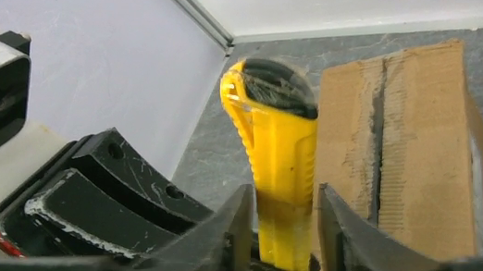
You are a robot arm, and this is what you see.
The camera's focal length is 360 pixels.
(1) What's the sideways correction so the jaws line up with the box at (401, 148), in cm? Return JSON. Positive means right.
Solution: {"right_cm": 10.5}
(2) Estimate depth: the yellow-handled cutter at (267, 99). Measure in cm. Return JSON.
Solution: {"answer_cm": 12.0}
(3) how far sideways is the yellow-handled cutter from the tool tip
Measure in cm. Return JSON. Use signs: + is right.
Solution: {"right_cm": -0.5}
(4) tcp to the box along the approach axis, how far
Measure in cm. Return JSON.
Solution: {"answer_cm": 12.9}
